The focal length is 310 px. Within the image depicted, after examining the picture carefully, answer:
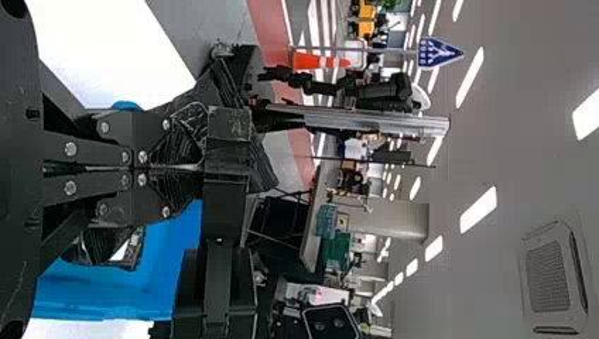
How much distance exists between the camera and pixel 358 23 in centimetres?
837.7

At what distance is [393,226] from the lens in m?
6.70

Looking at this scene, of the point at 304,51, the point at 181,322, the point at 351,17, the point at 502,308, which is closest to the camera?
the point at 181,322

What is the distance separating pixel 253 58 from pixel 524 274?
276.7cm

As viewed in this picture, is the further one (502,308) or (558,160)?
(502,308)

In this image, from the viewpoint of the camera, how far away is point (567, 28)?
2691 mm

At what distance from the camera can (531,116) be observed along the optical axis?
3.06 meters

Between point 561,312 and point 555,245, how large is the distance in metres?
0.46

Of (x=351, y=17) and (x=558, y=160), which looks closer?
(x=558, y=160)

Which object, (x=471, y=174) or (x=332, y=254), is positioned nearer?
(x=332, y=254)

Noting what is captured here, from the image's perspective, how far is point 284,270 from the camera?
3209mm

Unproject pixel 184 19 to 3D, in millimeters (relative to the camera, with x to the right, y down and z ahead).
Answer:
(-657, -850, 1726)

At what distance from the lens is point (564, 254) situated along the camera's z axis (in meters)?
2.12

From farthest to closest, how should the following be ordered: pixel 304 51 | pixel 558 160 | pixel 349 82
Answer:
pixel 304 51 > pixel 558 160 > pixel 349 82

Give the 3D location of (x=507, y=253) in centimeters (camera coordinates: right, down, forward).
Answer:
(213.8, 87.8, 311.4)

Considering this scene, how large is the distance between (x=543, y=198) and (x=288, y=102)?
7.800 feet

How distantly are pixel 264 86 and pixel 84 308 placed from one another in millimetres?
1904

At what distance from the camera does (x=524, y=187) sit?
3.00 m

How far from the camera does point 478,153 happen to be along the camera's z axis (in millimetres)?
4339

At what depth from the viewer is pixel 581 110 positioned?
235.1 centimetres

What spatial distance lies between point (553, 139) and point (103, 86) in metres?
3.36

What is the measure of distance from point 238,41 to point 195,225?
215.3 cm

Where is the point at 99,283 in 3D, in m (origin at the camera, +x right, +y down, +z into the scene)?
(-0.297, 0.171, 0.449)
